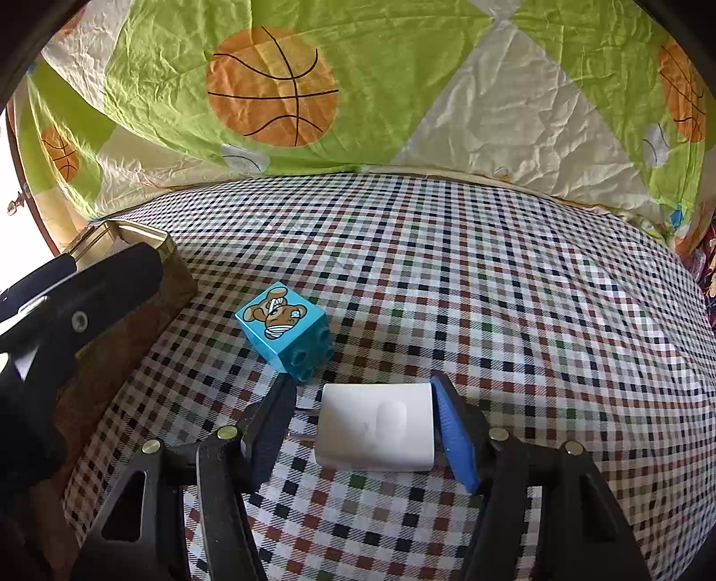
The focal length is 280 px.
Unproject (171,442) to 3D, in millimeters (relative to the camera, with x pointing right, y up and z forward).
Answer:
(-105, -74, 111)

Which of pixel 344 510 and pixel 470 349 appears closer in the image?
pixel 344 510

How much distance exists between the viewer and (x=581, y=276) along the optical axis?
0.591ft

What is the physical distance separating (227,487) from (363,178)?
316 millimetres

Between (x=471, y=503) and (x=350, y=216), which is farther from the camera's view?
(x=350, y=216)

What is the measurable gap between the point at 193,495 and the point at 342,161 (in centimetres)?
33.4

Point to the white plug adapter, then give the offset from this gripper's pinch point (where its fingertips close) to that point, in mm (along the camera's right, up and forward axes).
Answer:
[376, 427], offset (5, -12, -26)

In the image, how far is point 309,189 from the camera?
289 millimetres

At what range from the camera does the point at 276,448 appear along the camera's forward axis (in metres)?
0.084

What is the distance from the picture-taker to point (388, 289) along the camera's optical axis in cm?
17.9

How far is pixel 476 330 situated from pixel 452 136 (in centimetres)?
21.4

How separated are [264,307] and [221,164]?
30.1 cm

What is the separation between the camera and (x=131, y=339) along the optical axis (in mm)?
138

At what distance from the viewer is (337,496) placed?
0.325ft

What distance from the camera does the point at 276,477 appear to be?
0.342 feet

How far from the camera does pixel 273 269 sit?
0.200 m

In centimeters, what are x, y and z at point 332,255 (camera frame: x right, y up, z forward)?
(-2.2, 4.0, 20.7)

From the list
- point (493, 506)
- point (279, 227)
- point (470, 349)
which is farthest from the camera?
point (279, 227)
